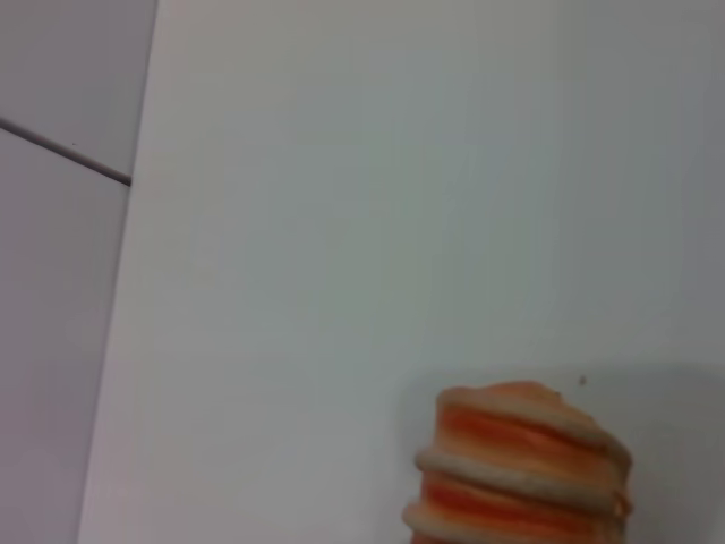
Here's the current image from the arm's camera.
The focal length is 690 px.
Operator: Is it the surface at (244, 76) or the surface at (527, 190) that's farther from the camera? Answer in JSON.
Robot: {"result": "surface at (244, 76)"}
Operator: Identify whichever of the surface at (17, 264) and the surface at (398, 319) lies farther from the camera. Answer in JSON.
Robot: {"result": "surface at (17, 264)"}
Operator: How far away from the viewer does the surface at (570, 376) sit (cm)? A rough figure will do. Answer in JSON.
Robot: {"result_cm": 22}
Operator: what depth is the surface at (574, 219) at
(in cm) A rough figure will do. Answer in JSON.
Robot: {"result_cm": 23}
